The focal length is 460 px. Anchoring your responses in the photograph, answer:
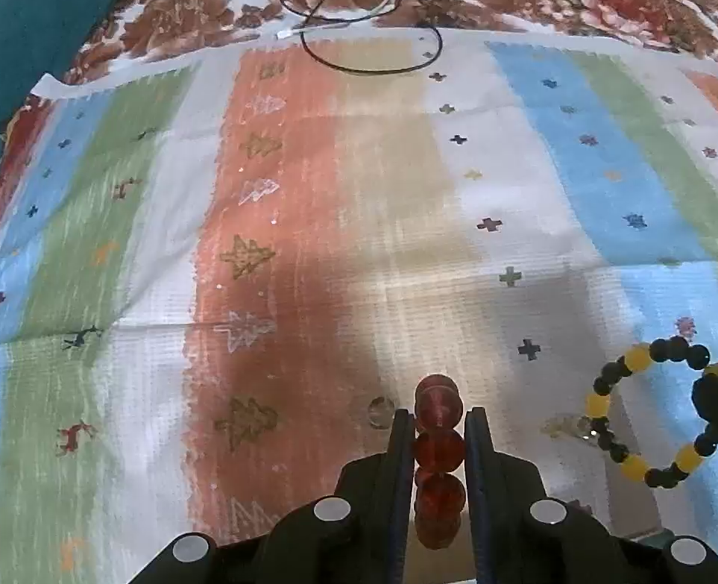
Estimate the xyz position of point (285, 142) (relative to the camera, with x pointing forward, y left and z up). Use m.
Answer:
(0.431, 0.075, 0.145)

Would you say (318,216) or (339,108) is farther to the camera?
(339,108)

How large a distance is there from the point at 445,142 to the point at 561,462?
30.9 centimetres

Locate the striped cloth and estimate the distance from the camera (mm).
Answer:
(297, 238), 362 mm

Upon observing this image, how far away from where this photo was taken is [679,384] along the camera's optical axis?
27.2cm

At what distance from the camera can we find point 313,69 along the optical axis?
50.7 cm

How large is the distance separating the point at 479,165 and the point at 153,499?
37.8cm

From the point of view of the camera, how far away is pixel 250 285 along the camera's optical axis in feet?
1.11

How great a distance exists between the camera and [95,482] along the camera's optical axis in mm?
256

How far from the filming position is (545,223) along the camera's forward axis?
14.23 inches

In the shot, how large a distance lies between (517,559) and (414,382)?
23.1cm

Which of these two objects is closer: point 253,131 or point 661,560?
point 661,560

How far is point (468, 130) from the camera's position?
434 mm

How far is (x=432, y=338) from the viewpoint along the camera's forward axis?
12.15 inches

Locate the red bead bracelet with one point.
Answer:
[440,464]

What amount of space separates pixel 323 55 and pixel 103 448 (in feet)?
1.62

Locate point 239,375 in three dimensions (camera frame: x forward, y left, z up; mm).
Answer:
(297, 81, -54)

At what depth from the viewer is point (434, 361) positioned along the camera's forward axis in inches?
11.82

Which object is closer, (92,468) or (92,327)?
(92,468)
